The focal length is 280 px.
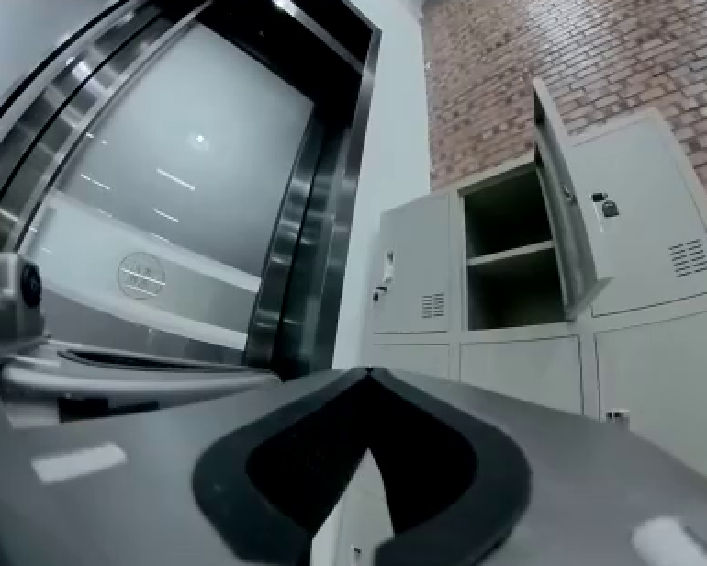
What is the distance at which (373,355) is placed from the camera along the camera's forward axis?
83.5 centimetres

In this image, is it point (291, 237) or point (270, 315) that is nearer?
point (270, 315)

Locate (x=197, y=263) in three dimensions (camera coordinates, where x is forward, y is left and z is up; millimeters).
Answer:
(798, 477, 47)

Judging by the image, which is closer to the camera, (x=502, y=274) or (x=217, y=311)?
(x=502, y=274)

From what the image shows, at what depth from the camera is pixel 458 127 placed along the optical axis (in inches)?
54.37

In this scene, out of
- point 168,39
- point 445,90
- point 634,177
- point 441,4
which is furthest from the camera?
point 441,4

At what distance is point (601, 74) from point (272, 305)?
5.713 ft

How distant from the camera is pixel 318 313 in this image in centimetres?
80.1

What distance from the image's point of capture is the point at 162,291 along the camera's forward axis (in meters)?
0.724

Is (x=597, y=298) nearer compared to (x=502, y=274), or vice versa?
(x=597, y=298)

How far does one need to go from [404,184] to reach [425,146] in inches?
18.41

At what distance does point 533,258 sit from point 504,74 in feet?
4.457

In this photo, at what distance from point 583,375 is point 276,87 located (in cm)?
147.7

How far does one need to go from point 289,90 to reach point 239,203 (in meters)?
0.659

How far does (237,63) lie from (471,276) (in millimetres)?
1264

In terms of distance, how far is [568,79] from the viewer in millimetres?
891

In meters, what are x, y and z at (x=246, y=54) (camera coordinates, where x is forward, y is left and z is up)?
(0.967, 0.514, 1.011)

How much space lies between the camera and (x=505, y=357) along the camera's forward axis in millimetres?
545

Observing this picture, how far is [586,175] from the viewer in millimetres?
479

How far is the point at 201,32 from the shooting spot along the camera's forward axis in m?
0.822

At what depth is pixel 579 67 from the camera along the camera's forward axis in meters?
0.842

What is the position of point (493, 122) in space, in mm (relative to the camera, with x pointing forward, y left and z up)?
(1200, -740, 839)

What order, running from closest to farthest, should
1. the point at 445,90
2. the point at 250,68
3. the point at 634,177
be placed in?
the point at 634,177 < the point at 250,68 < the point at 445,90
